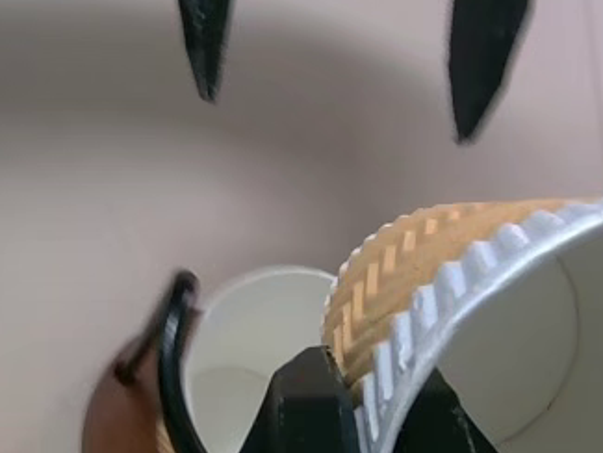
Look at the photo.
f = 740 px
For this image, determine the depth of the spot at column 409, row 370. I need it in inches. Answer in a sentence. The distance from the camera to the spot at column 409, row 370 is 2.7 in.
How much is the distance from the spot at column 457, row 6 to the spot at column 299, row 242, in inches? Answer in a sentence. The segment joining the spot at column 457, row 6 and the spot at column 299, row 242 has a length of 5.4 in.
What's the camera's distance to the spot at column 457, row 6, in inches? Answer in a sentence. Measured from the camera, the spot at column 457, row 6 is 8.7 in away.
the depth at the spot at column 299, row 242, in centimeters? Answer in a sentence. From where the picture was taken, the spot at column 299, row 242 is about 32.9 cm away.
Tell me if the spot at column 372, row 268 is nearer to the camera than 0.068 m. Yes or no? no
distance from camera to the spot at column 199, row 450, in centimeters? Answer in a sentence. Seen from the camera, the spot at column 199, row 450 lies at a depth of 15.9 cm.
